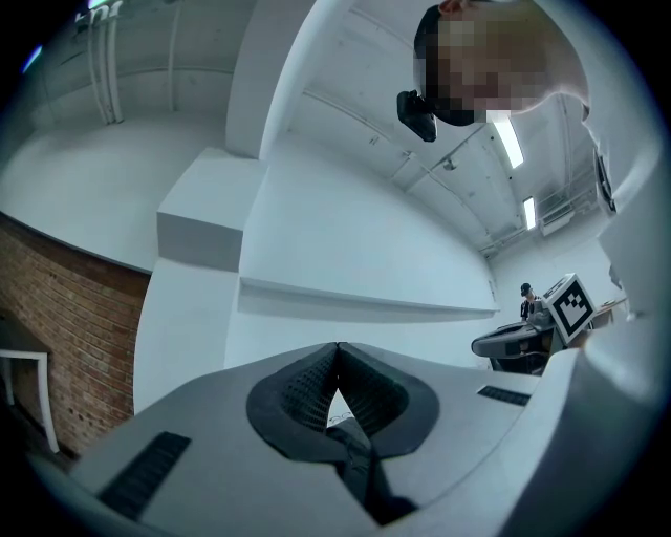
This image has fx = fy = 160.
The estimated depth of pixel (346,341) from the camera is 0.99 m.
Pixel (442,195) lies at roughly 2.09 m from the camera.
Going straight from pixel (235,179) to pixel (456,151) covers 2.46 m.
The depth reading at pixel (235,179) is 0.68 m.
